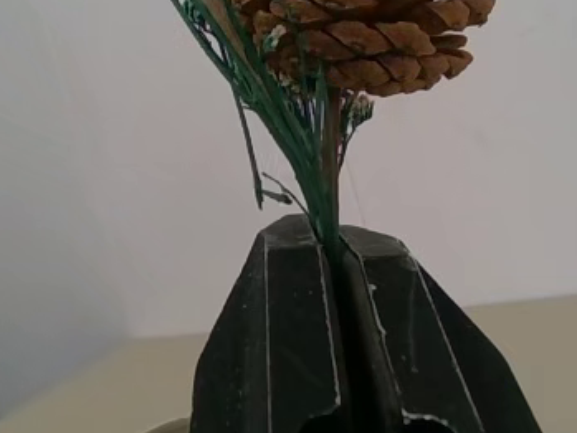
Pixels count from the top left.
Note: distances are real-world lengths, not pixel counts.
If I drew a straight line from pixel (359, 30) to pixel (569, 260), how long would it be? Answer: 623 millimetres
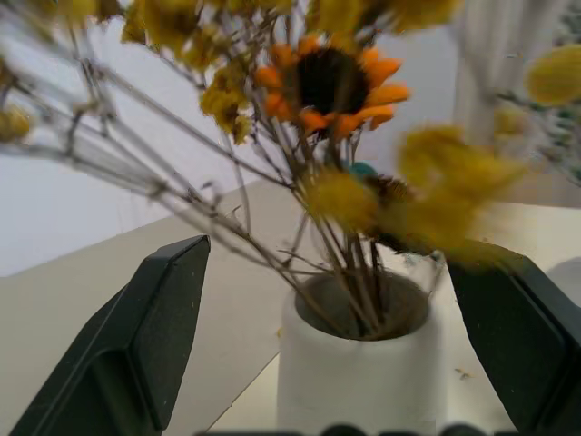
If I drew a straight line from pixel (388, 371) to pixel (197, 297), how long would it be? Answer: 68 millimetres
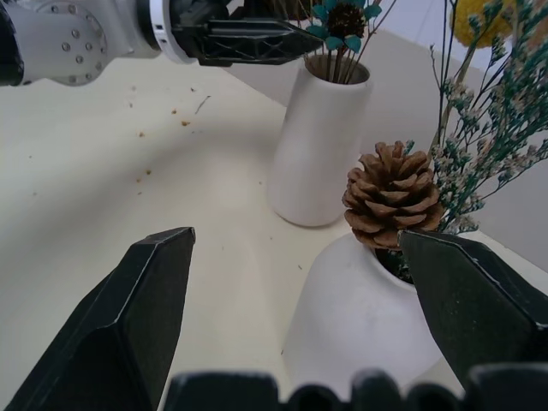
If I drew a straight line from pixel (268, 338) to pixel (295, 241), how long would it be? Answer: 97 millimetres
